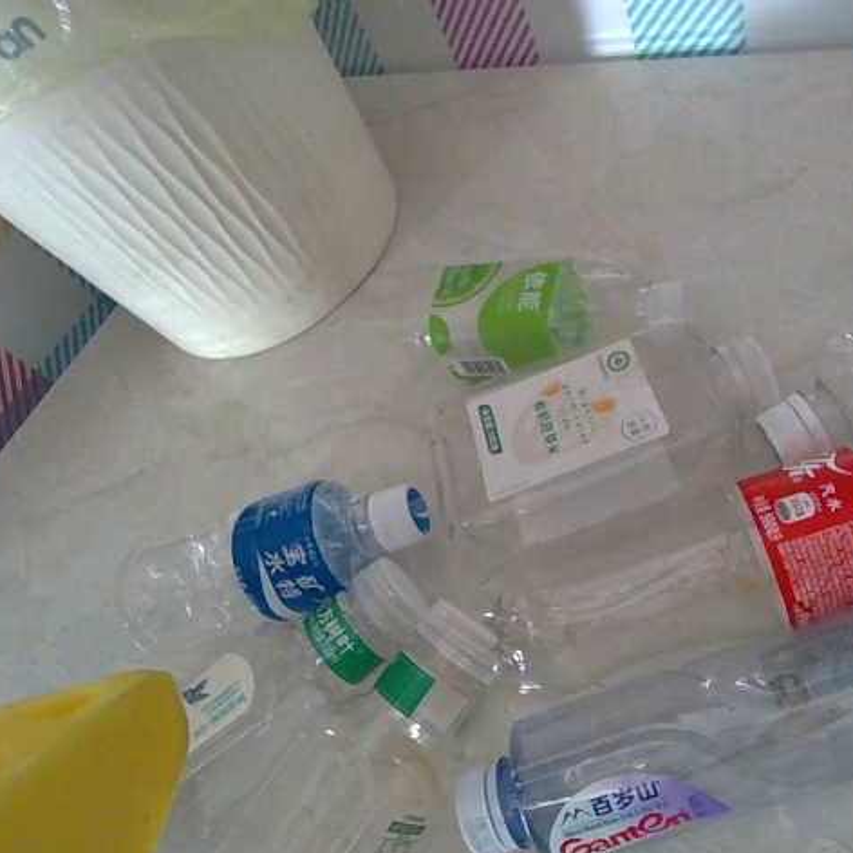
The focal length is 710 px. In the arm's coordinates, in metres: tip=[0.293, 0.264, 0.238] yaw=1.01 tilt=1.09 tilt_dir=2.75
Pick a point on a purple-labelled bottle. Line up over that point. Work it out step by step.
Purple-labelled bottle: at (678, 770)
Spot straight below the gripper: (718, 849)
Gap right in the image ≈ -0.006 m
Gap up in the image ≈ 0.020 m
Image right, in the arm's axes = (cos(yaw), sin(yaw)) = (cos(1.01), sin(1.01)) = (0.532, 0.847)
Image up, in the arm's axes = (-sin(yaw), cos(yaw)) = (-0.847, 0.532)
Move = gap right × image right + gap up × image up = -0.006 × (0.532, 0.847) + 0.020 × (-0.847, 0.532) = (-0.020, 0.006) m
Target = tip + move = (0.293, 0.264) + (-0.020, 0.006) = (0.273, 0.270) m
Distance to move = √((-0.020)² + 0.006²) = 0.021 m
Lined up before moving (within 0.02 m)? 0.021 ≥ 0.02, so no
